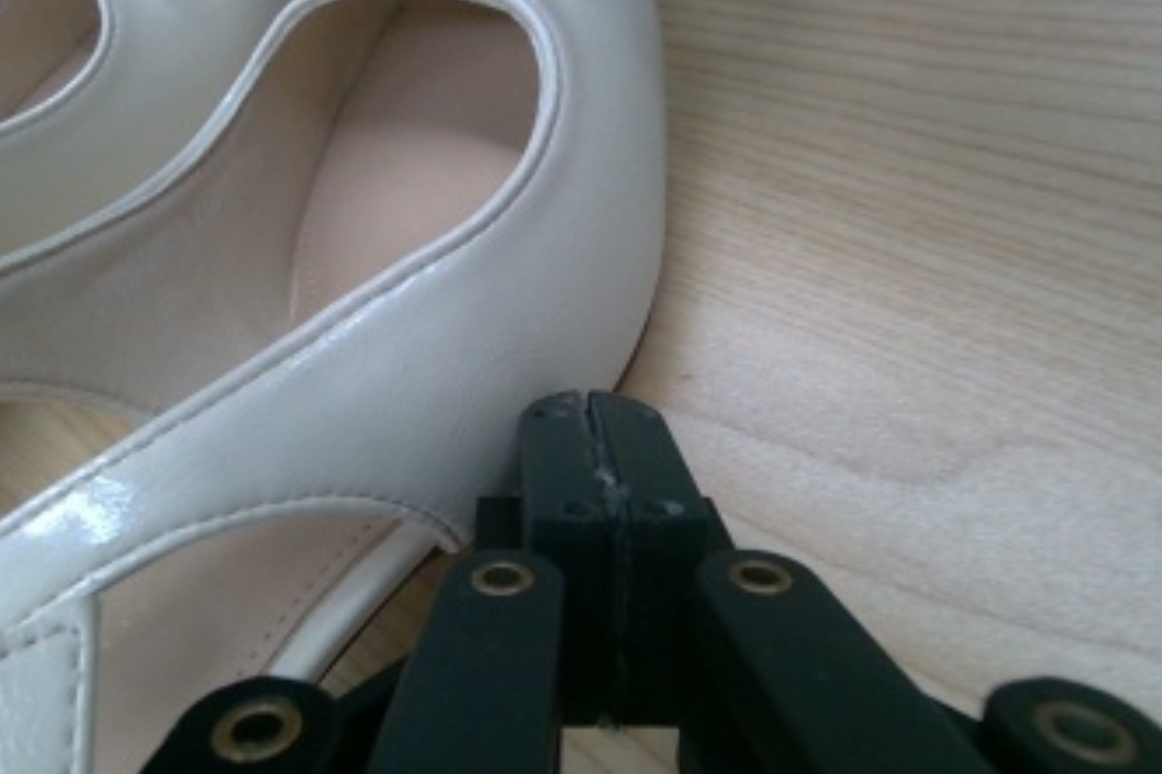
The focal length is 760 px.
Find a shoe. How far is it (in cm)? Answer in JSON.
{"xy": [428, 292], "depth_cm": 9.6}
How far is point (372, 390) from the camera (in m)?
0.091
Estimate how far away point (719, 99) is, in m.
0.139
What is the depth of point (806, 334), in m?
0.120
